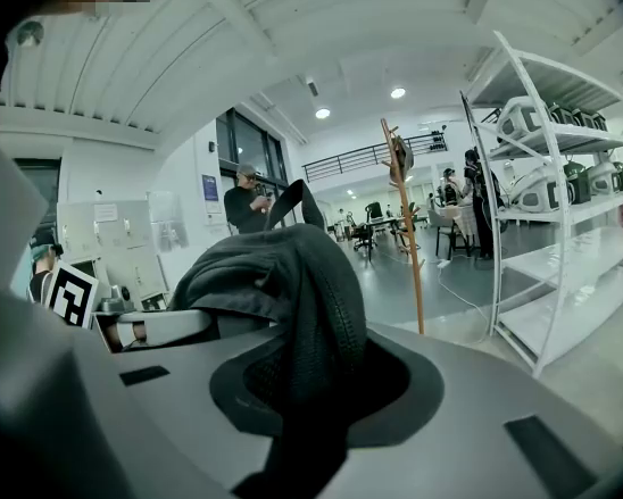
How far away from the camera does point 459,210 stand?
182.2 centimetres

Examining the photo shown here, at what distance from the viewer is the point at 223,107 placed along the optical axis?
4.531ft

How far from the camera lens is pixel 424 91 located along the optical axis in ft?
12.778

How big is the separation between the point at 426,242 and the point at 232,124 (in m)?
5.666

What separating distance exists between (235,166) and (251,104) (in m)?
2.083

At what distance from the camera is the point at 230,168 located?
11.489ft

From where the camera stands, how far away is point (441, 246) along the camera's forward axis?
2758 millimetres

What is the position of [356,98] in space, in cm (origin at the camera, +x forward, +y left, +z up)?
(456.0, -147.8, 532.4)

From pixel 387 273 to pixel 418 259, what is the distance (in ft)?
2.098

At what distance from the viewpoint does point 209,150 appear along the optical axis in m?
2.664

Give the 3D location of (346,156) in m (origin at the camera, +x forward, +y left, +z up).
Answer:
(6.198, -1.359, 3.773)

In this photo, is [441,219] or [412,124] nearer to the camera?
[441,219]

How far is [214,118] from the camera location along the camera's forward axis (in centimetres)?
150.9

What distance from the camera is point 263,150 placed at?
502.5 centimetres

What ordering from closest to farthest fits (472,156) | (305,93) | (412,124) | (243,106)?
(472,156), (243,106), (305,93), (412,124)

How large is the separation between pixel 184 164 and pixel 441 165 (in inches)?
309.92

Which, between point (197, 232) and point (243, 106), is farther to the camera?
point (243, 106)

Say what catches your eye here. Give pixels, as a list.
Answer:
- coat rack (406, 229)
